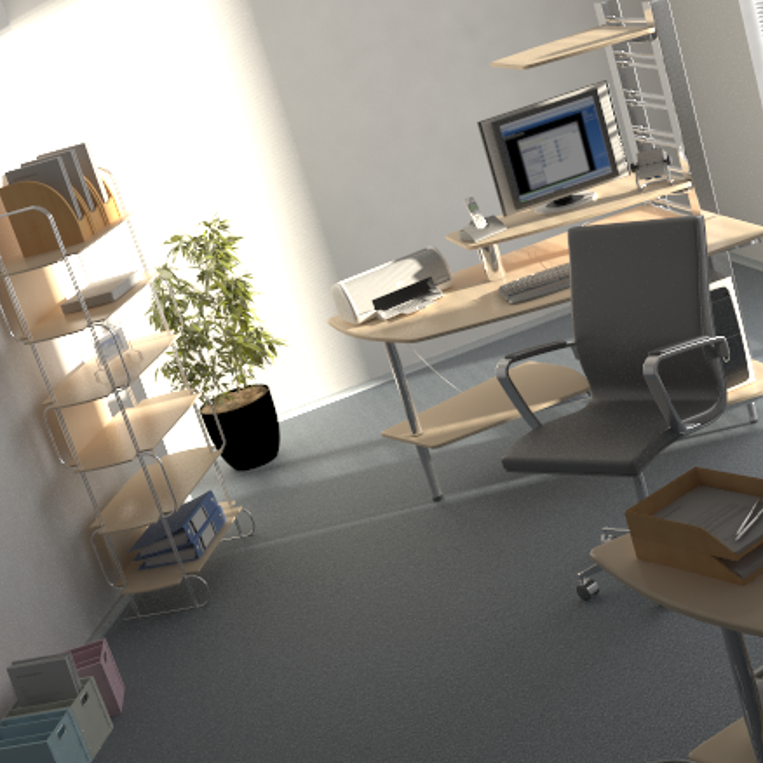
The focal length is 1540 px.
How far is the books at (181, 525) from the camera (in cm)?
589.7
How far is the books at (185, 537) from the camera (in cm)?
591.1
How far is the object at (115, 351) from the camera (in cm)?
567.4
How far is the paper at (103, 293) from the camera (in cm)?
571.5
